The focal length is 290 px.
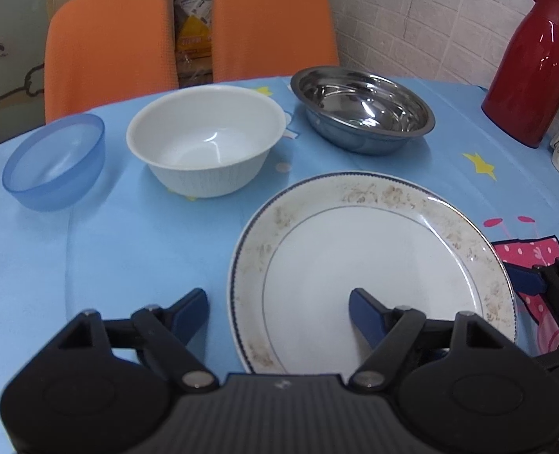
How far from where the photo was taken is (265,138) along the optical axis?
215 millimetres

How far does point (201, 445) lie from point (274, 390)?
2.2 centimetres

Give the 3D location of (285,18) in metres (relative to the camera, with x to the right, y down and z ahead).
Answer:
(0.014, -0.580, 0.659)

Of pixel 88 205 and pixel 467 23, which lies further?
pixel 467 23

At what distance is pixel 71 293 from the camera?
0.150 m

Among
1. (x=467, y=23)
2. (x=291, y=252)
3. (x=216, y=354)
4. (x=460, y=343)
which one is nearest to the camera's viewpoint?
(x=460, y=343)

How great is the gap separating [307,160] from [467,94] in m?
0.444

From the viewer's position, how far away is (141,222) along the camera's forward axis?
0.191 meters

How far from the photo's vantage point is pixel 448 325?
0.281 feet

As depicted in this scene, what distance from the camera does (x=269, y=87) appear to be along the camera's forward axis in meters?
0.334

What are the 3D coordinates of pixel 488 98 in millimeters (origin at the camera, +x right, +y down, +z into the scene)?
(374, -229, 384)

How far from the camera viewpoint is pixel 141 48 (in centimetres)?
54.5

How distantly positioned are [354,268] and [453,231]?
0.079 m

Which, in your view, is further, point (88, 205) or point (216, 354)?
point (88, 205)

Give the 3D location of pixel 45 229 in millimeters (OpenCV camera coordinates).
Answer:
(-185, 3, 176)

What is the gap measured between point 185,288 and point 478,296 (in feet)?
0.601

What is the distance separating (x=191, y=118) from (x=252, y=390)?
8.94 inches

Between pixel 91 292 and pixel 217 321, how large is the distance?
8.6 centimetres

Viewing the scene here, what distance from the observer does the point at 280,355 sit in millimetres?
138

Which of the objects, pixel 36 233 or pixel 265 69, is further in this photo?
pixel 265 69

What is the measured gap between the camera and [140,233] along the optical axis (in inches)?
7.27

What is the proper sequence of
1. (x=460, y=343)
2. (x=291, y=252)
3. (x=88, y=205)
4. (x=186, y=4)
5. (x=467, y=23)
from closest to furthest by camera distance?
1. (x=460, y=343)
2. (x=291, y=252)
3. (x=88, y=205)
4. (x=467, y=23)
5. (x=186, y=4)

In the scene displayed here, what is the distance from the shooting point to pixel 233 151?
0.242m
